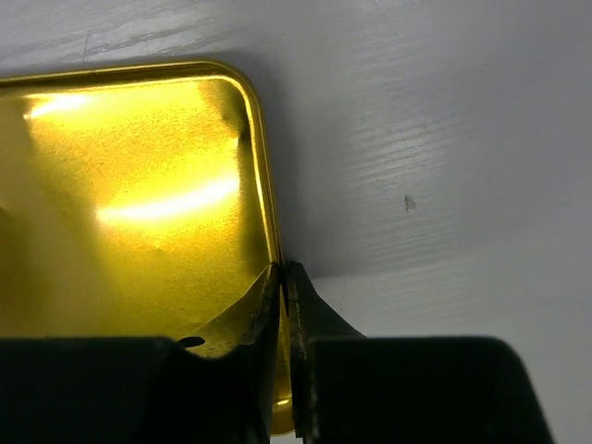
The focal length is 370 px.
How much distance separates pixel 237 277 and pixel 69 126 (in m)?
0.079

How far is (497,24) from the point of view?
107mm

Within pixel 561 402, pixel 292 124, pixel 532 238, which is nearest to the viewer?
pixel 292 124

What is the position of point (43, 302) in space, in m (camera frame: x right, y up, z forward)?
(-0.106, -0.032, 0.151)

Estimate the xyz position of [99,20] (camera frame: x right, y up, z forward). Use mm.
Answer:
(-59, 61, 108)

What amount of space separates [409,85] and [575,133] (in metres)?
0.061

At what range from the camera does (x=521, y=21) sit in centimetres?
10.6

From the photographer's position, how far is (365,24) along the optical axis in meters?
0.108

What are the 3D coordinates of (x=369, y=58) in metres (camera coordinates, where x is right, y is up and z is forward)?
(0.022, 0.051, 0.112)

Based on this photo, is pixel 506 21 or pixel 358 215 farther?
pixel 358 215

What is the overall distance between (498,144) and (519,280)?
2.49 inches

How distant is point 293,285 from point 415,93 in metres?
0.073

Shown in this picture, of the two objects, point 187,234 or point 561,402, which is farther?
point 561,402

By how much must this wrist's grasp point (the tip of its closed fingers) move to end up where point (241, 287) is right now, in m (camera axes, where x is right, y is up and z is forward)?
(-0.018, -0.007, 0.001)

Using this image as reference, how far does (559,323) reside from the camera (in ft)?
0.537

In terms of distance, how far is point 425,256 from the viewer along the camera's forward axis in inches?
5.80

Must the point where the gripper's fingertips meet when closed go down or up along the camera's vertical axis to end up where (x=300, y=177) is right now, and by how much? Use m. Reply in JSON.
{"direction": "up", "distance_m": 0.036}

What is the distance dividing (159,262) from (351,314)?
8.5 cm

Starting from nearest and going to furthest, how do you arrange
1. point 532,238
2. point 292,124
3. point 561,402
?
point 292,124, point 532,238, point 561,402

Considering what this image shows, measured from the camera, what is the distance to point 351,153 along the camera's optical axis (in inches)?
5.00

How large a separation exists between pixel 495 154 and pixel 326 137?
0.060 meters

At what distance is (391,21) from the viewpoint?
0.107 metres

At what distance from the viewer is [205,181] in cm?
13.0

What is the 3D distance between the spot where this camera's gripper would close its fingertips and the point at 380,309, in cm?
4.7

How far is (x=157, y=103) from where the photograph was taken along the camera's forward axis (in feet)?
0.386

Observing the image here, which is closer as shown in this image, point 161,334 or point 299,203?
point 299,203

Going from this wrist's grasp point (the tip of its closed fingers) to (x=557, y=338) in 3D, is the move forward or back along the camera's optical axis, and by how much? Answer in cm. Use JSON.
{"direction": "forward", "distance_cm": 1.9}
